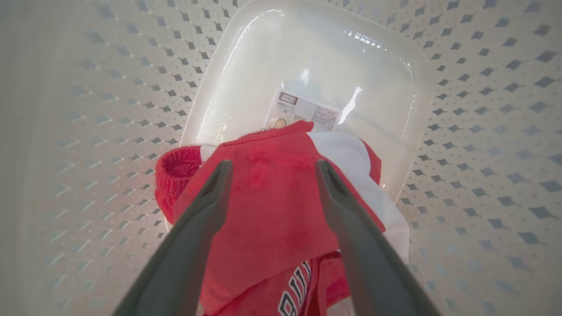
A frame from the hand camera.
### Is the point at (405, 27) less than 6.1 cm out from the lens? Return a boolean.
False

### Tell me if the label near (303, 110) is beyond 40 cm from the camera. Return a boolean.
False

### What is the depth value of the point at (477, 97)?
Approx. 11.6 cm

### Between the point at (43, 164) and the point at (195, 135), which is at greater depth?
The point at (195, 135)

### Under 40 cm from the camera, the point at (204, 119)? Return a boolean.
True

